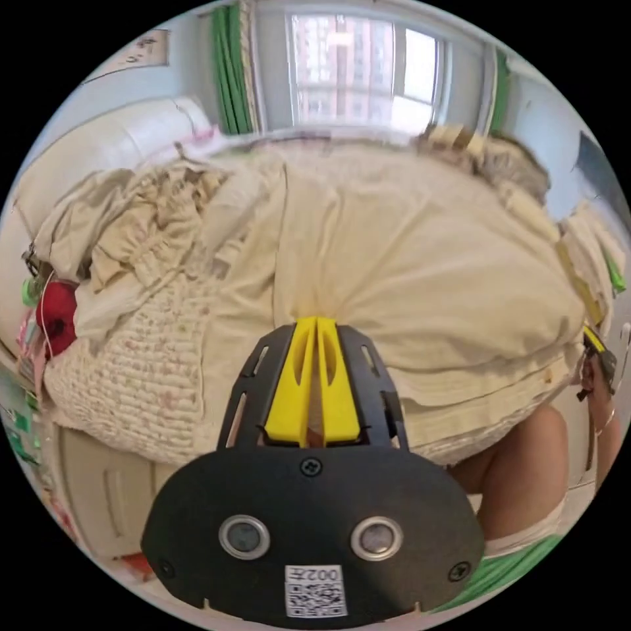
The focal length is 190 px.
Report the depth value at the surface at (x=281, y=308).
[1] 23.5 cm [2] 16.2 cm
[2] 16.2 cm
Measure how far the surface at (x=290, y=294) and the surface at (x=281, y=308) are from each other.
1.7 cm
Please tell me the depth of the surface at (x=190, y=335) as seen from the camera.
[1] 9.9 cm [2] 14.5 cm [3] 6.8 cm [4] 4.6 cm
[2] 14.5 cm
